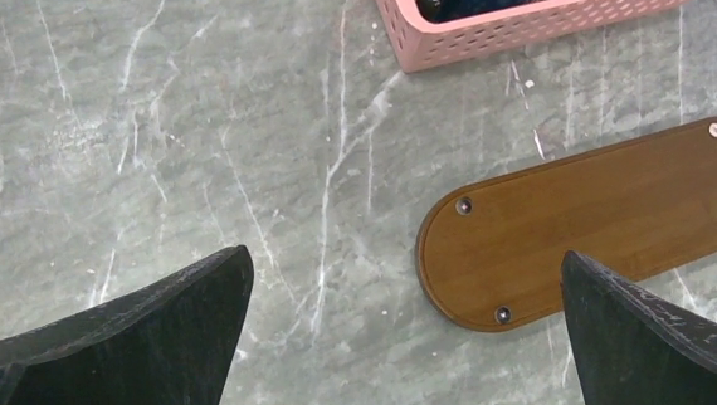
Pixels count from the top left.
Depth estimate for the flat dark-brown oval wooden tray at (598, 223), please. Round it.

Depth: 37 cm.

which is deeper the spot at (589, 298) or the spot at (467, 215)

The spot at (467, 215), it's more distant.

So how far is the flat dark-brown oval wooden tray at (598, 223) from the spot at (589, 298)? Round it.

Roughly 28 cm.

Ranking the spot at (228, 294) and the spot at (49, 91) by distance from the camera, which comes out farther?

The spot at (49, 91) is further.

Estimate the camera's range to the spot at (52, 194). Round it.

I'd say 36 cm.

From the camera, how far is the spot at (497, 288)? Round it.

I'd say 35 cm.

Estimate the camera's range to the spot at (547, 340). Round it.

Maybe 38 cm.

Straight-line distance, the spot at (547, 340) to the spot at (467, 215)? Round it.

Looks like 11 cm.

